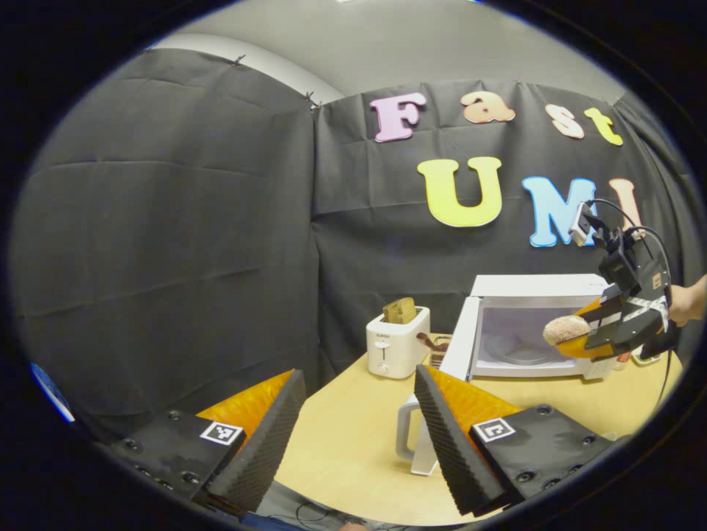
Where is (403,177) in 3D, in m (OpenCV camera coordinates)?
(0.213, -0.428, 0.924)

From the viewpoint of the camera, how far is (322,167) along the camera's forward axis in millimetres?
1055

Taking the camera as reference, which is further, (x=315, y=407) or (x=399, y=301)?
(x=399, y=301)

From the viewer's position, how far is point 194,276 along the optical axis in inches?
23.27

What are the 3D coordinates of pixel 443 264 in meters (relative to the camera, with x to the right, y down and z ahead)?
(0.356, -0.006, 0.880)

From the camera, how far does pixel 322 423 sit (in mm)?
388

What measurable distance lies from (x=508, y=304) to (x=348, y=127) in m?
1.15

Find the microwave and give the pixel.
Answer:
[535,324]

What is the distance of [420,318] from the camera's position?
2.055 ft

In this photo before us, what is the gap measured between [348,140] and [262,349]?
3.695 feet

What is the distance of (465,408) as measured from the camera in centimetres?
8.0

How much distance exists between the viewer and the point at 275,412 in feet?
0.28

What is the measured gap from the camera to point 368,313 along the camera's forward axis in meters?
1.01

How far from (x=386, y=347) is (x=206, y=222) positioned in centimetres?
67.6

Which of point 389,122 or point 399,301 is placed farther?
point 389,122

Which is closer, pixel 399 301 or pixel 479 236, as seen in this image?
pixel 399 301

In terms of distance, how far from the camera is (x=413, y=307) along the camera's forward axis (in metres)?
0.68

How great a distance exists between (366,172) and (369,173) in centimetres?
1.5
